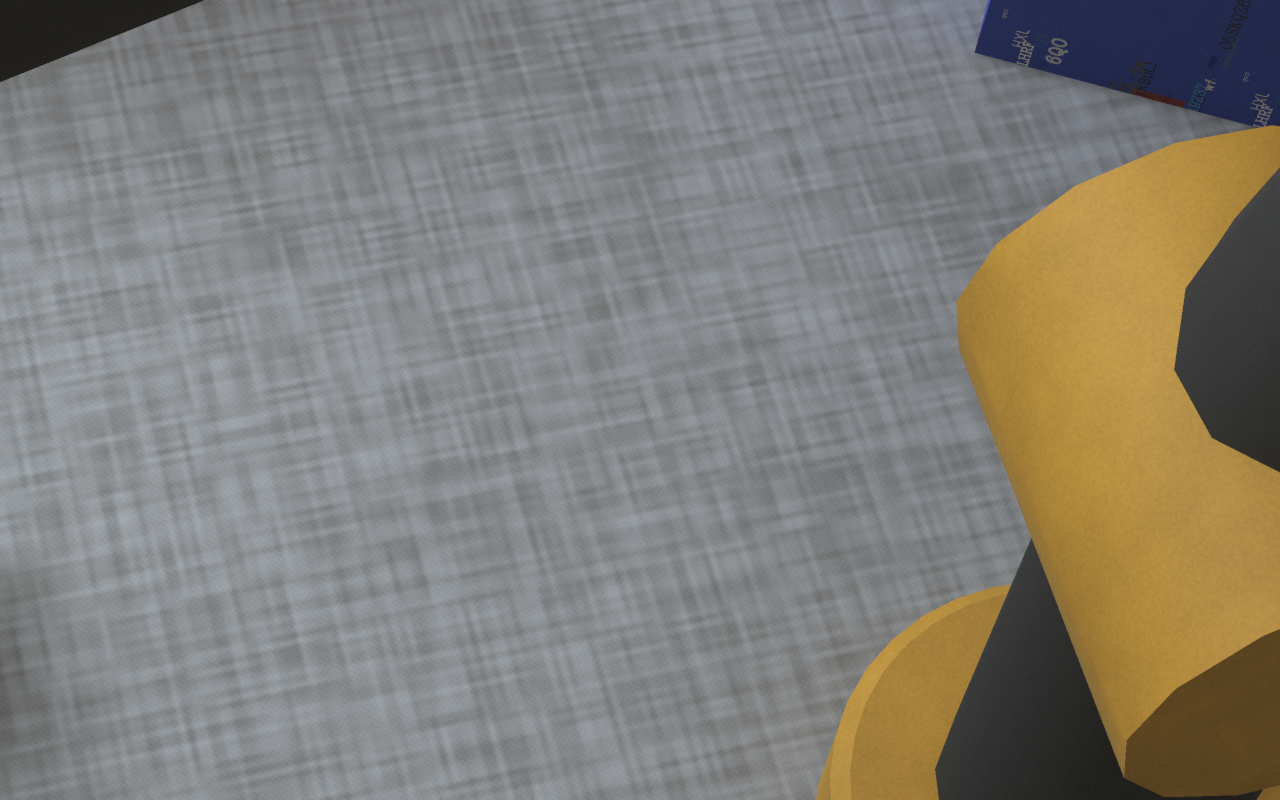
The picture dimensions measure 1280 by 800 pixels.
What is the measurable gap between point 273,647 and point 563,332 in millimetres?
114

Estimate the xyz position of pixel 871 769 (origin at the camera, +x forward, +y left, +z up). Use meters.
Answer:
(0.711, -0.052, -0.083)

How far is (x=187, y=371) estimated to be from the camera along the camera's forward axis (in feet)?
2.58

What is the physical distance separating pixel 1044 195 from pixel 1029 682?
0.24 metres

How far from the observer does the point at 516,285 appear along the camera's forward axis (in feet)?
2.65

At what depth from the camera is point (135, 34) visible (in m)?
0.84

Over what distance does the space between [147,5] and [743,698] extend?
1.534ft

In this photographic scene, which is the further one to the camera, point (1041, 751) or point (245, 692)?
point (245, 692)

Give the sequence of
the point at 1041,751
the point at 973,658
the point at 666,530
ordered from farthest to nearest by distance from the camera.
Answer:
the point at 666,530
the point at 973,658
the point at 1041,751

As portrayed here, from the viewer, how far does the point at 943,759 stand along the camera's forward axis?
0.70 m

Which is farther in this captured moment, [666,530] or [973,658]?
[666,530]

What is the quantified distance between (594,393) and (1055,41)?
163mm

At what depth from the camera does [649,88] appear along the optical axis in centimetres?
84.4

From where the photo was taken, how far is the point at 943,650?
72.8 cm

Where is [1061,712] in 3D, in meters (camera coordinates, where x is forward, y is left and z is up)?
(0.623, -0.083, -0.061)

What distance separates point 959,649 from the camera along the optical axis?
0.73m

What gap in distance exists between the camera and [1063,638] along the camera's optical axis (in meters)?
0.61

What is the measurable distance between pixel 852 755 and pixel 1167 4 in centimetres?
23.1

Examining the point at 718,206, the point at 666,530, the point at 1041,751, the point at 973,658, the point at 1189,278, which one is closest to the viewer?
the point at 1189,278

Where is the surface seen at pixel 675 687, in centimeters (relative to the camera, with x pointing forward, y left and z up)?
(75.6, -0.8, -6.8)

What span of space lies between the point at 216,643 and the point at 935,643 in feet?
0.56

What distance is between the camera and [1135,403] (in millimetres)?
553
